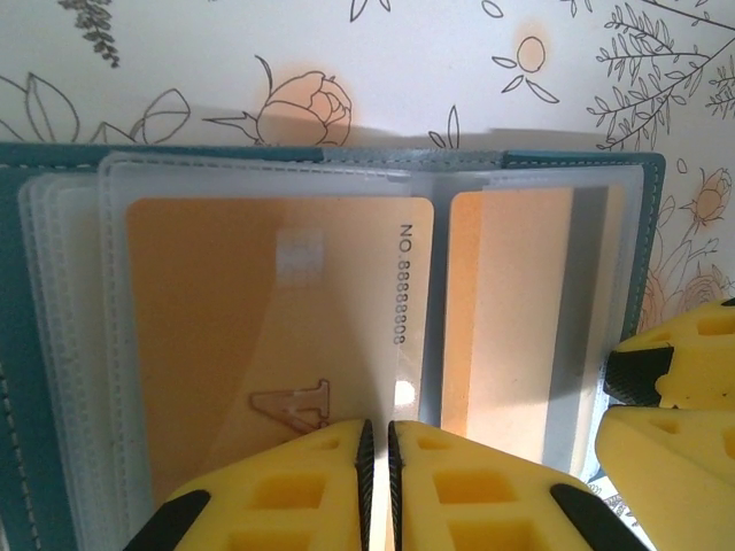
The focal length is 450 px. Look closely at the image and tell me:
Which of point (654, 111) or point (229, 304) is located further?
point (654, 111)

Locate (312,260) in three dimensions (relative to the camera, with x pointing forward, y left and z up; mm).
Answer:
(80, 10, 3)

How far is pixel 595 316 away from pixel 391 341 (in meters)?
0.064

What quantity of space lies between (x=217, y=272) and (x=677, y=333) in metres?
0.122

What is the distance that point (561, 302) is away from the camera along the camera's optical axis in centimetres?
11.1

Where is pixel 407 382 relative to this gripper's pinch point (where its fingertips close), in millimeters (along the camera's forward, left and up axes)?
(1, -6, 12)

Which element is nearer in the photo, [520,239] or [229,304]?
[229,304]

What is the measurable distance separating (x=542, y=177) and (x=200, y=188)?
0.075m

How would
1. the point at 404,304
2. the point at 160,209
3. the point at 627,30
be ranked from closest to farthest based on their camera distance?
1. the point at 160,209
2. the point at 404,304
3. the point at 627,30

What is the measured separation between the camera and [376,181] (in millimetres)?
85

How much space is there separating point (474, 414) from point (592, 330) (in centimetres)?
4.2

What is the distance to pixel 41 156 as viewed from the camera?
68 millimetres

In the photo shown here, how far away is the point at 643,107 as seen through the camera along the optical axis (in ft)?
0.410

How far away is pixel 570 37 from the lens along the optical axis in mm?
109

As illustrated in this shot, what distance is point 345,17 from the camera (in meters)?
0.085

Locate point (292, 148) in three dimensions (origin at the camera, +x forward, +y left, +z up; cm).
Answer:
(8.5, 1.5, 2.4)

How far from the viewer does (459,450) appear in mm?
74

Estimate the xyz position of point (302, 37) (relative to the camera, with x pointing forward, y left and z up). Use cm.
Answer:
(8.2, 1.3, 4.4)

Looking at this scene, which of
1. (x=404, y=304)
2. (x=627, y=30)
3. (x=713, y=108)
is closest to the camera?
(x=404, y=304)

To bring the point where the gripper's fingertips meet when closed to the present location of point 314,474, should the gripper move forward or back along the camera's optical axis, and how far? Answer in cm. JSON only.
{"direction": "back", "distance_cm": 2.5}

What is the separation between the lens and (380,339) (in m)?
0.089

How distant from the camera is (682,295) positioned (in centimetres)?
15.2

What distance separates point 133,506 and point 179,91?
0.243ft

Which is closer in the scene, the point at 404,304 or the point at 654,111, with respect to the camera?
the point at 404,304

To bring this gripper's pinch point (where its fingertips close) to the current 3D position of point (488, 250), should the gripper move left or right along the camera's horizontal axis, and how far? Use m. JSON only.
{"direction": "right", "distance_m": 0.024}

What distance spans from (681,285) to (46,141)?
0.177m

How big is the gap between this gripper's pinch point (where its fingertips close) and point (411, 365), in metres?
0.017
